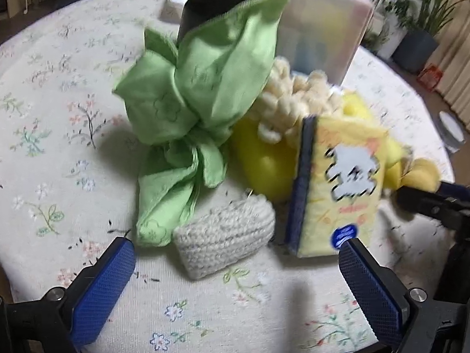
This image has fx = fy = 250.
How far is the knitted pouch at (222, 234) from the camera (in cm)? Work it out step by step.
Real span ≈ 5.3 cm
Opposite edges: (179, 255), (274, 210)
Span in pixels = √((274 − 179)² + (255 − 210)²) = 105 px
Depth = focal length × real span / span in pixels = 250 × 5.3 / 105 = 12.6 cm
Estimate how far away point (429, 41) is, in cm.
180.2
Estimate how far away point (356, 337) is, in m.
0.11
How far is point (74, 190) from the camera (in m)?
0.13
